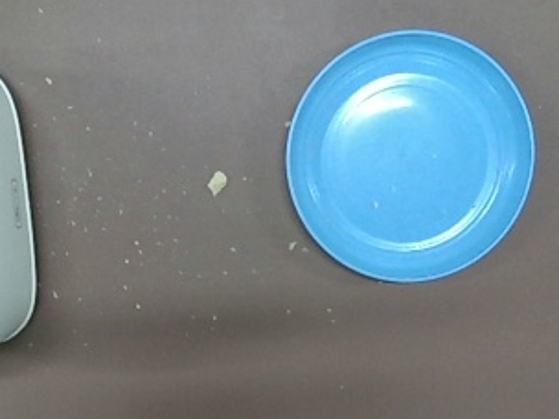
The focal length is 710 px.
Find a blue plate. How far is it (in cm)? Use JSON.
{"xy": [410, 151], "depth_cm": 58.0}
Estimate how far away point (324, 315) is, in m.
0.61
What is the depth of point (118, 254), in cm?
59.7
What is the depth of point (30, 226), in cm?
57.4
